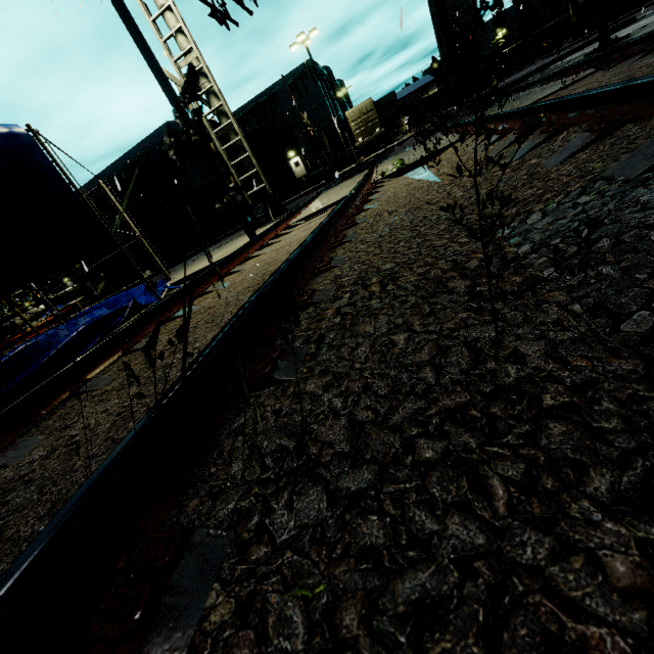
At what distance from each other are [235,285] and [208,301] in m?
0.35

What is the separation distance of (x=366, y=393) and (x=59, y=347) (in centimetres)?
533

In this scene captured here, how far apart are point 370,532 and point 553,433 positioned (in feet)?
1.41

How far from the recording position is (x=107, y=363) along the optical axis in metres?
2.92

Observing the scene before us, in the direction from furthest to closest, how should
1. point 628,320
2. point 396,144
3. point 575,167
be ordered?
point 396,144 > point 575,167 > point 628,320

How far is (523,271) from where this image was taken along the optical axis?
1.33 metres

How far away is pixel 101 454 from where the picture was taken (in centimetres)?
145

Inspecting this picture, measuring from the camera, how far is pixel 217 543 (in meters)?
0.70

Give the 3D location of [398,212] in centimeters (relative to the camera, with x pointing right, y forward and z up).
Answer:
(69, 319, 112)

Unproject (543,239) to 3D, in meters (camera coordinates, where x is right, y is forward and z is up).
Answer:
(0.97, 1.47, 0.39)

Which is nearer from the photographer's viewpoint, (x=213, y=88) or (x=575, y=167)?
(x=575, y=167)

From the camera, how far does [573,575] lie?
48 centimetres

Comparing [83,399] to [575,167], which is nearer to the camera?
[575,167]

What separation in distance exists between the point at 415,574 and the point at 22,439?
2.62 metres

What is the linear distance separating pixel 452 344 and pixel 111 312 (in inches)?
240

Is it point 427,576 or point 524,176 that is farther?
point 524,176

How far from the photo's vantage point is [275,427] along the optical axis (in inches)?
38.4

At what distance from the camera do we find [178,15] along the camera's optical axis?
8.45 metres

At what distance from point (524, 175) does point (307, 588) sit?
8.83 feet

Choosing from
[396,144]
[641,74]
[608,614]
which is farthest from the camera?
[396,144]

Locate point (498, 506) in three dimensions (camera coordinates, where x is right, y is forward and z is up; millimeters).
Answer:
(311, 593, -325)

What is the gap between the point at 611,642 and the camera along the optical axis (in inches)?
16.3

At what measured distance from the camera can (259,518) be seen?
0.72 metres
